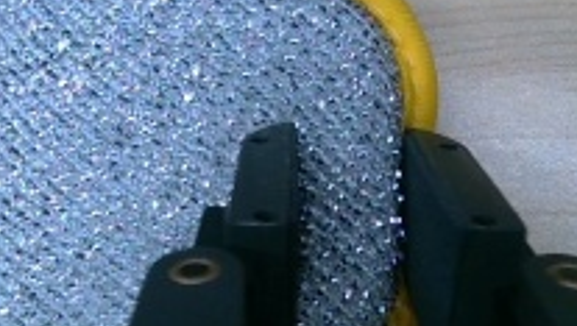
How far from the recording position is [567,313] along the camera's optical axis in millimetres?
62

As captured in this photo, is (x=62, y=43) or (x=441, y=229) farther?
(x=62, y=43)

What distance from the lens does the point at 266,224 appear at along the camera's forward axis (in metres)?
0.071

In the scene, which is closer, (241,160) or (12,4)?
(241,160)

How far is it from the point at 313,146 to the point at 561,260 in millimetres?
40

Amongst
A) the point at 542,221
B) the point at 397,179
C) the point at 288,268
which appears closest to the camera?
the point at 288,268

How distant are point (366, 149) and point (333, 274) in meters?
0.020

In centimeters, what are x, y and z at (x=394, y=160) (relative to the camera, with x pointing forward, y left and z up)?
(9.4, -1.6, 0.0)

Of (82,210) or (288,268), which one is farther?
(82,210)

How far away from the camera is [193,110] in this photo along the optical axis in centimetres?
10.1

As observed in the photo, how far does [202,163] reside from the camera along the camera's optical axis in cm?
9.8

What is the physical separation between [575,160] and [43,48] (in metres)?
0.103

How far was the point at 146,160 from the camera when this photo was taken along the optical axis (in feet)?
0.329

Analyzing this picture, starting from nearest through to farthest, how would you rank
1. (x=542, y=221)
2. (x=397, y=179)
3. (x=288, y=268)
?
(x=288, y=268), (x=397, y=179), (x=542, y=221)

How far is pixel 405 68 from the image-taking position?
0.103m

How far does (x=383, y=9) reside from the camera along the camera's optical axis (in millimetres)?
108

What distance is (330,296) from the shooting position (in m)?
0.088

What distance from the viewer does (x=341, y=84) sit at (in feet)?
0.322

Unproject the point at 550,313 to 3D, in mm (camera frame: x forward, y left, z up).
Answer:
(62, -27, -15)

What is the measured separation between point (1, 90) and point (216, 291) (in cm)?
7.0

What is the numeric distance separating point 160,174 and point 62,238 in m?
0.019

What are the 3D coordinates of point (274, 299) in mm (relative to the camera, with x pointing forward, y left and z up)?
(73, 2, -16)
